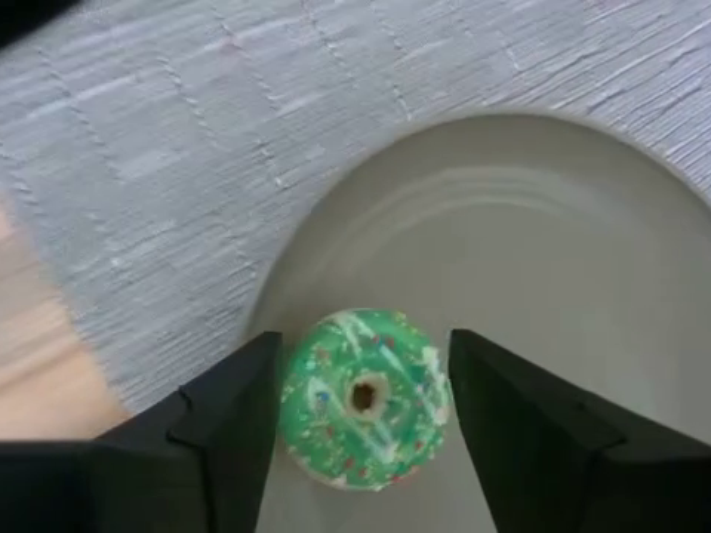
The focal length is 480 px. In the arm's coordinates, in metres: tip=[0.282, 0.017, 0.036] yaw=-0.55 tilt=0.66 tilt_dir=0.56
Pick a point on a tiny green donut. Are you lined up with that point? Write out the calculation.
Tiny green donut: pixel (368, 393)
Going straight down, the gripper lands at: (340, 360)
Gap right in the image ≈ 0.009 m
Gap up in the image ≈ -0.009 m
Image right, in the arm's axes = (cos(yaw), sin(yaw)) = (cos(-0.55), sin(-0.55)) = (0.853, -0.523)
Image up, in the arm's axes = (-sin(yaw), cos(yaw)) = (0.523, 0.853)
Move = gap right * image right + gap up * image up = 0.009 * (0.853, -0.523) + (-0.009) * (0.523, 0.853) = (0.003, -0.012) m
New position = tip + move = (0.282, 0.017) + (0.003, -0.012) = (0.285, 0.005) m
Length of the move = sqrt(0.003^2 + (-0.012)^2) = 0.012 m
Lined up (within 0.02 m)? 0.012 < 0.02, so yes
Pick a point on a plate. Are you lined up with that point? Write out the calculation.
Plate: pixel (511, 228)
Going straight down, the gripper lands at: (340, 360)
Gap right in the image ≈ 0.068 m
Gap up in the image ≈ 0.046 m
Image right, in the arm's axes = (cos(yaw), sin(yaw)) = (cos(-0.55), sin(-0.55)) = (0.853, -0.523)
Image up, in the arm's axes = (-sin(yaw), cos(yaw)) = (0.523, 0.853)
Move = gap right * image right + gap up * image up = 0.068 * (0.853, -0.523) + 0.046 * (0.523, 0.853) = (0.082, 0.004) m
New position = tip + move = (0.282, 0.017) + (0.082, 0.004) = (0.364, 0.021) m
Length of the move = sqrt(0.082^2 + 0.004^2) = 0.082 m
Lined up (within 0.02 m)? 0.082 >= 0.02, so no
